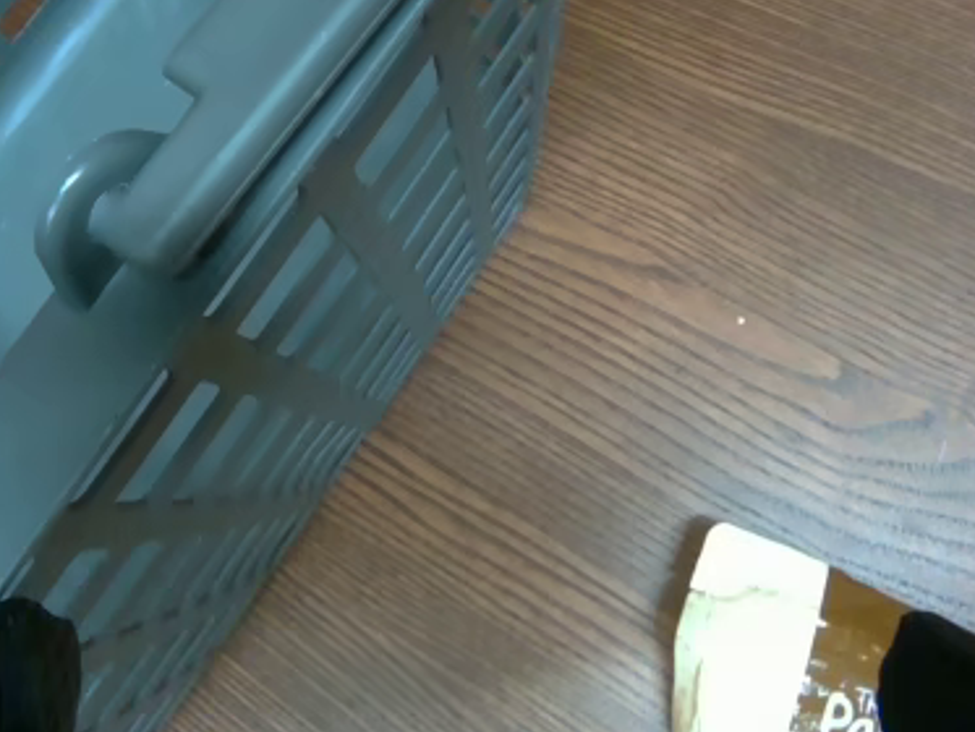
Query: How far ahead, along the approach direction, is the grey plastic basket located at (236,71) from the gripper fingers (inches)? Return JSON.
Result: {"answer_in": 0.9}
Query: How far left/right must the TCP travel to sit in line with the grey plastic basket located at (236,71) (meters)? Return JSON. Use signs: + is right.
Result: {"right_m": -0.023}
